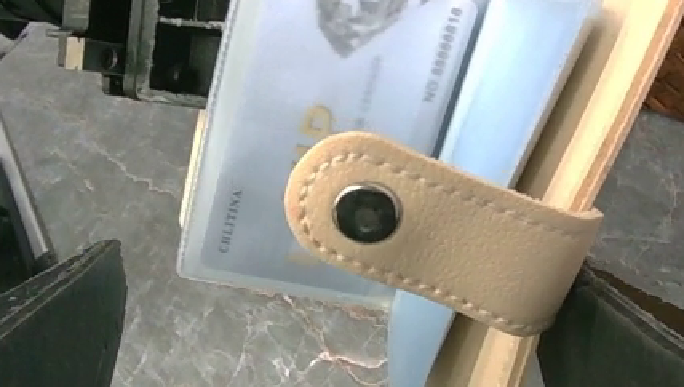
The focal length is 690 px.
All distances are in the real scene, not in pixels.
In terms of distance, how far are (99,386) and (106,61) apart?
103 millimetres

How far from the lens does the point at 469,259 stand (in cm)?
10.4

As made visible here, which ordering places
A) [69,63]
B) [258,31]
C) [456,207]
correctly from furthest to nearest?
[69,63] → [258,31] → [456,207]

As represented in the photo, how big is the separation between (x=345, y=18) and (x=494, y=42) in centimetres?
3.6

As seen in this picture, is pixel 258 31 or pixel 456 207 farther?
pixel 258 31

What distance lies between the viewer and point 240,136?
17.3 cm

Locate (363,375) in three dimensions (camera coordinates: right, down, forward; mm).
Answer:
(10, 82, 316)

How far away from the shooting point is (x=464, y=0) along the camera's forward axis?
0.554ft

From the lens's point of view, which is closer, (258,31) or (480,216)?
(480,216)

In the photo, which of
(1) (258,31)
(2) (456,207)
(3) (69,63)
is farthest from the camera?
(3) (69,63)

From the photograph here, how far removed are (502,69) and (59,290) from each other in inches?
3.77

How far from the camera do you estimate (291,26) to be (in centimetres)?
16.6

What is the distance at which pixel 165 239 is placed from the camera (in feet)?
1.37

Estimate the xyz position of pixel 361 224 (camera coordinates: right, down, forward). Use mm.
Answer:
(3, 4, 100)

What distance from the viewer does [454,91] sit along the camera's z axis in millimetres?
174

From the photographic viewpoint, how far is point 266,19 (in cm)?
16.5

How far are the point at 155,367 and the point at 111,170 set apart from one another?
0.16 meters

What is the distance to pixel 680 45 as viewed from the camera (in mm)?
260

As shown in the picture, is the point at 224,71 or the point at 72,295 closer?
the point at 72,295

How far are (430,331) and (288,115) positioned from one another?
0.07 meters

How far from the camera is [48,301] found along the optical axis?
10.7 centimetres

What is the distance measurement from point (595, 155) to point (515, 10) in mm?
51

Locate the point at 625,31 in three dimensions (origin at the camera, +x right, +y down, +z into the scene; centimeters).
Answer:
(4.6, -2.7, 11.3)
